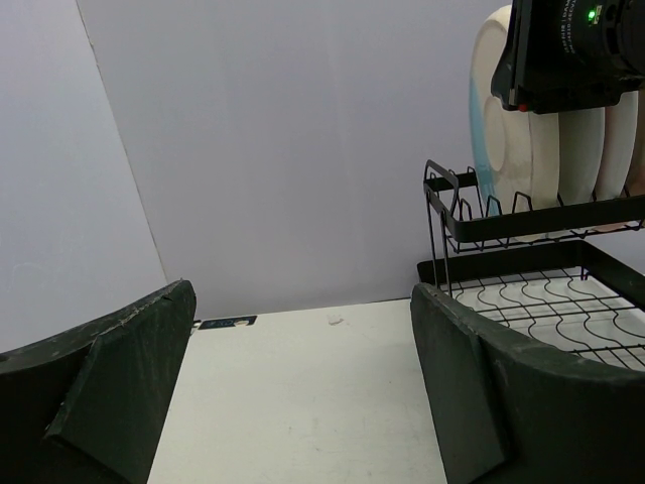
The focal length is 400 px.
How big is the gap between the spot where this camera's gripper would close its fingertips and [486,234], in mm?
206

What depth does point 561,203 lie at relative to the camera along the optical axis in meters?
0.293

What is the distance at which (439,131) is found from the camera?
2.130 ft

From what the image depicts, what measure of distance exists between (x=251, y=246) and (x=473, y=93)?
0.462m

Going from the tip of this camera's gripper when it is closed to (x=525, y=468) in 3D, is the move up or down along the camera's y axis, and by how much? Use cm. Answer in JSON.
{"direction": "down", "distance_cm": 2.4}

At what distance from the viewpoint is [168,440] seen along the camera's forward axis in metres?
0.485

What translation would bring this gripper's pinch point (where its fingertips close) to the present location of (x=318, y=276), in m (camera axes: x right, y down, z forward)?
(0.013, 0.042, 0.601)

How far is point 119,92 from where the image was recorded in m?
0.661

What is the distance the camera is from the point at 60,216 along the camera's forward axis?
53.4cm

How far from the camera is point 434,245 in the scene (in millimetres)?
712

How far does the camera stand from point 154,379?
0.114m

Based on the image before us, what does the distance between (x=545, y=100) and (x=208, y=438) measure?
481mm

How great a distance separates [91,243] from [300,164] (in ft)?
1.153

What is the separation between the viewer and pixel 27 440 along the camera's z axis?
0.066 metres

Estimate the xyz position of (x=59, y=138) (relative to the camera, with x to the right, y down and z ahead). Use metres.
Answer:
(-0.358, -0.150, 0.550)

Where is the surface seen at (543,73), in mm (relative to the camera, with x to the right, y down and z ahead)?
(126, -95, 215)

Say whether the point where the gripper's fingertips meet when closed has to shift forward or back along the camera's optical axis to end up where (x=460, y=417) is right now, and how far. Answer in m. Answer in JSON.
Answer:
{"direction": "back", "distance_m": 0.051}

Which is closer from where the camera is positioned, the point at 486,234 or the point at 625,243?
the point at 486,234

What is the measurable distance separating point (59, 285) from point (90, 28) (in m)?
0.419

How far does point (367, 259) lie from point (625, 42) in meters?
0.583

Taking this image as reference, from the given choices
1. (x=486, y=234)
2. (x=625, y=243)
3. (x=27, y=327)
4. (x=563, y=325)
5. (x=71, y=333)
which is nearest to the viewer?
(x=71, y=333)

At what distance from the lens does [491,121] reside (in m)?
0.366

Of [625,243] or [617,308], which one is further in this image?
[625,243]

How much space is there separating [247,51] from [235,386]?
51.5cm

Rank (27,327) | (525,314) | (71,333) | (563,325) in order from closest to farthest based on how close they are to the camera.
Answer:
(71,333)
(27,327)
(563,325)
(525,314)

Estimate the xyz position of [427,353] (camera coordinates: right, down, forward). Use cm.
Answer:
(3.6, 3.4, 12.6)
